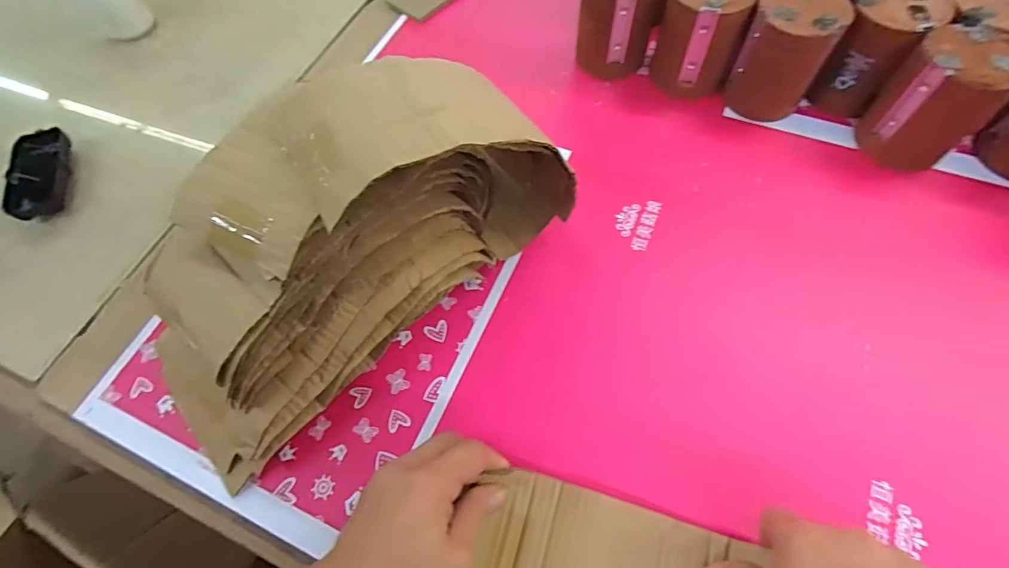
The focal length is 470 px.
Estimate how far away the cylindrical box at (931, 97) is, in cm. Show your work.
Edges: (996, 36), (885, 167)
Actual size ≈ 15.9 cm
Size in the image = √((996 - 885)² + (167 - 36)²) = 172 px
Distance = focal length · actual size / size in the image = 470 · 15.9 / 172 = 43.4 cm
